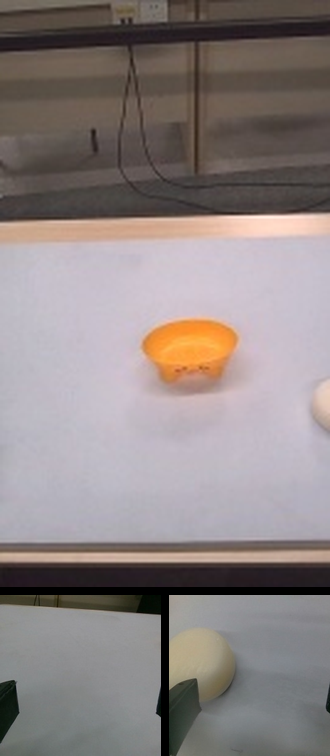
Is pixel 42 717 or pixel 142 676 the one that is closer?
pixel 42 717

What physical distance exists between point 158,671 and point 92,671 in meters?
0.117

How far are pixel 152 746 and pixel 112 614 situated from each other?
37.6 cm

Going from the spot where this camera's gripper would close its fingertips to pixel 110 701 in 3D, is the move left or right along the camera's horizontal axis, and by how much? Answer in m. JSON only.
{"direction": "right", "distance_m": 0.032}

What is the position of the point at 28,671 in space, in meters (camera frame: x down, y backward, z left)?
(-0.005, -0.187, 0.068)

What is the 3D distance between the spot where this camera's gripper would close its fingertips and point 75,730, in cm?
5.4

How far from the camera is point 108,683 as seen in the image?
20.2 cm

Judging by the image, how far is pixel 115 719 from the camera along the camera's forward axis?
6.27 inches

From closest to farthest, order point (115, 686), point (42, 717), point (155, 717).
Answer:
1. point (42, 717)
2. point (155, 717)
3. point (115, 686)

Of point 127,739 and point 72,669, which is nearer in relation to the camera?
point 127,739

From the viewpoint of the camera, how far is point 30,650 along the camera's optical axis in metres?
0.224

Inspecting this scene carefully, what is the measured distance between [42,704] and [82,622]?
9.74 inches

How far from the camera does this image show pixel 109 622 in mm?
375

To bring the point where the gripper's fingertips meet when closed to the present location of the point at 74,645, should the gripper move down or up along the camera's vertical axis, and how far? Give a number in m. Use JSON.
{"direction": "up", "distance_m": 0.061}

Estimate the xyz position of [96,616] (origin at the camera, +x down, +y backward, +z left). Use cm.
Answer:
(-15.7, -39.2, -4.3)

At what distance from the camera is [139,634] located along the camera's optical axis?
0.357 meters

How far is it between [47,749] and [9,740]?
0.112 ft

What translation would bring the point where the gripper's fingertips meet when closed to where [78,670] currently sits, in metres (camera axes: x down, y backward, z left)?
(-0.015, -0.096, 0.006)

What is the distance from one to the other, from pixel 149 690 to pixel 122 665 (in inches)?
2.23

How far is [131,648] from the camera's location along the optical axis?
0.961ft

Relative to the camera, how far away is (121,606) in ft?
3.447

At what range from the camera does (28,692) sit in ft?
0.533

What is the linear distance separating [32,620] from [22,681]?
18.1 centimetres

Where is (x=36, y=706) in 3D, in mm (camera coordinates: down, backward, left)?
(33, -151, 46)

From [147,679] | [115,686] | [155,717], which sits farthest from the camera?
[147,679]

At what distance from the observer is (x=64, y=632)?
29.2 centimetres

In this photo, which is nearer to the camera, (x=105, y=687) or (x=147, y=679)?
(x=105, y=687)
